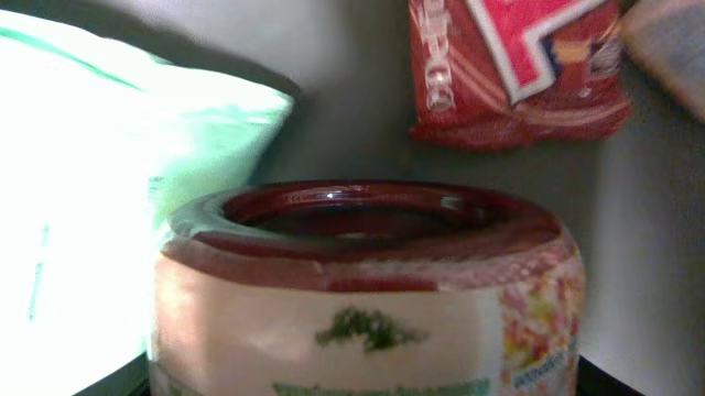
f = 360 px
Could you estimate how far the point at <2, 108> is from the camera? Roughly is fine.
8 cm
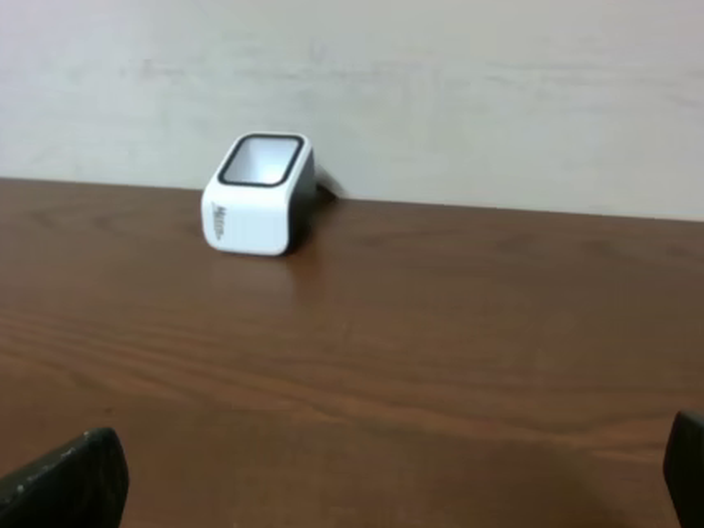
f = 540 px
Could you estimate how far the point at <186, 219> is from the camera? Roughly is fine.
61 cm
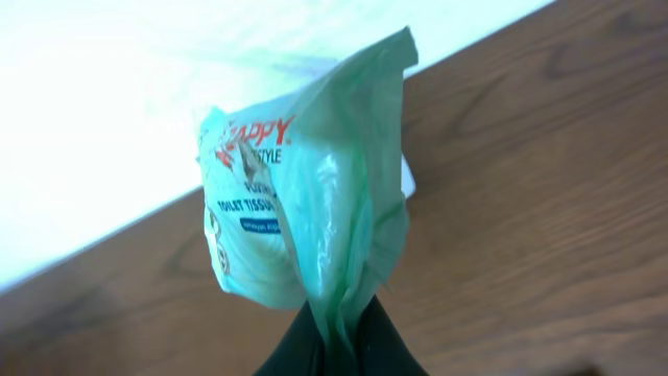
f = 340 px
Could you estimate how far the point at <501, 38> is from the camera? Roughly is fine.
43 cm
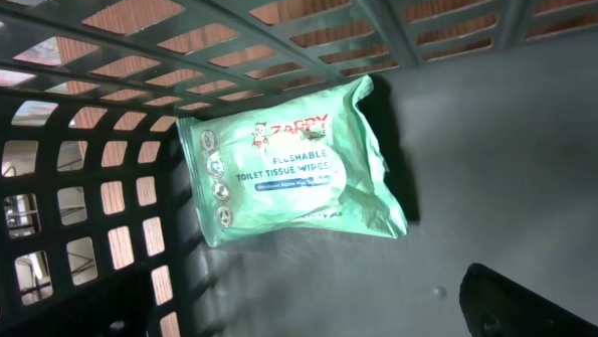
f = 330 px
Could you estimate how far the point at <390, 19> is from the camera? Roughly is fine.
10 cm
